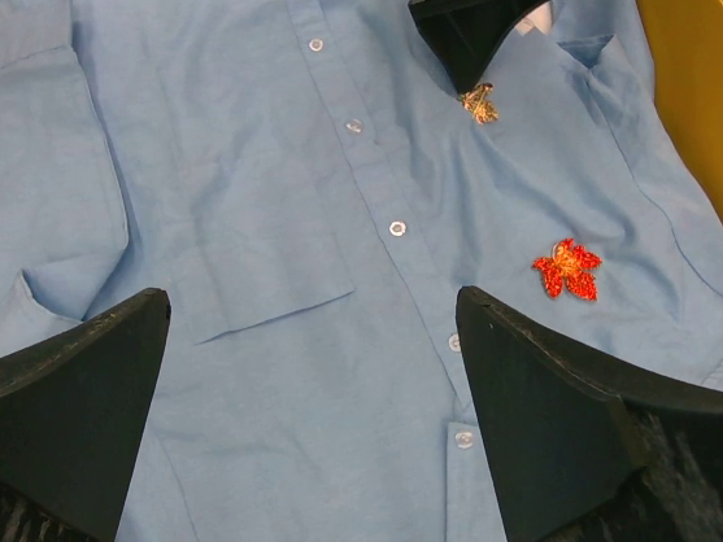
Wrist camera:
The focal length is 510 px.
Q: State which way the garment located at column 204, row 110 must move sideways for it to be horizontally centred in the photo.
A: right
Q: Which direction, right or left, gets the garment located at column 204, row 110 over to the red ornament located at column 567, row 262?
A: right
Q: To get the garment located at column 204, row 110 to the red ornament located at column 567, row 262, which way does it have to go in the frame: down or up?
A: down
